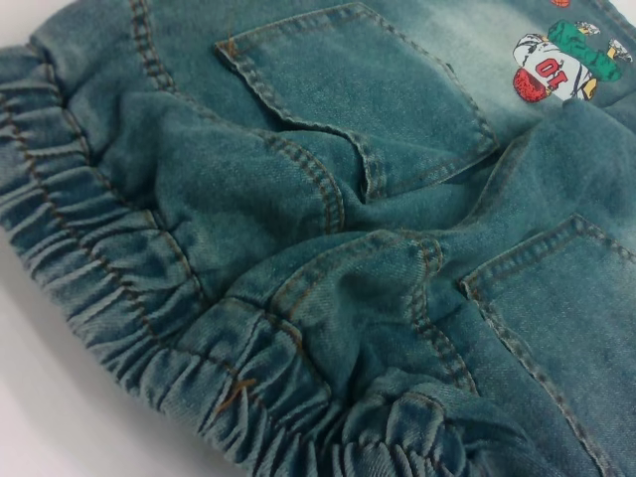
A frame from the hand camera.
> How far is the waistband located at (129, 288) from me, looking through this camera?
0.201 m
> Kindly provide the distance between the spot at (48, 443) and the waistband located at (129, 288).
0.052 m
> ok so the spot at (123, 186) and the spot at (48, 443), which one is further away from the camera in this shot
the spot at (123, 186)
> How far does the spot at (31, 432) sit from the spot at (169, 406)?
0.039 m
